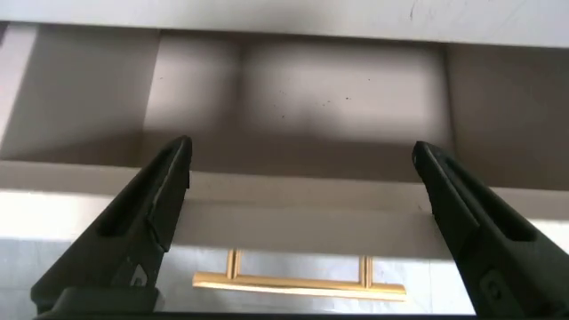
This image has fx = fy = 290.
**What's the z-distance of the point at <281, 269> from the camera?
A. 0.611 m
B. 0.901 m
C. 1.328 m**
A

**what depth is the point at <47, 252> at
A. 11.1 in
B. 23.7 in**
B

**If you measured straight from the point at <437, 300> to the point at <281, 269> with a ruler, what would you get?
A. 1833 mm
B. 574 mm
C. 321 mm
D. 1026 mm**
C

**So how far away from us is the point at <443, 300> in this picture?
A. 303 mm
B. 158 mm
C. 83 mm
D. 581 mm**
D

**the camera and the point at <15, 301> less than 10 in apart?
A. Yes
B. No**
B

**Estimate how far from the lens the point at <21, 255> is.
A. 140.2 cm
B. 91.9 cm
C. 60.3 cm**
C

